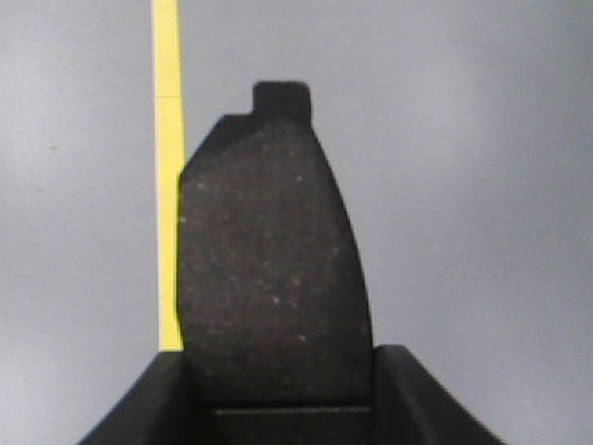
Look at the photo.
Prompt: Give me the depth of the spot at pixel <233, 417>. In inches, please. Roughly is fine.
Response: The spot at pixel <233, 417> sits about 5in away.

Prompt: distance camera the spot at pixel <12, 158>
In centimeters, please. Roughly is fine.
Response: Somewhere near 125cm.

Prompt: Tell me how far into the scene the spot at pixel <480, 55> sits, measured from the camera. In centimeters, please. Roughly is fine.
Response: Depth: 159cm.

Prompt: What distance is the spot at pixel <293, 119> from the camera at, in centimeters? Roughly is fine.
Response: Around 12cm.

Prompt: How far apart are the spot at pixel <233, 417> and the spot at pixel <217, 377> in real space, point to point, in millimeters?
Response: It comes to 8mm.

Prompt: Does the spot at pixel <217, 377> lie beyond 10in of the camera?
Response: no

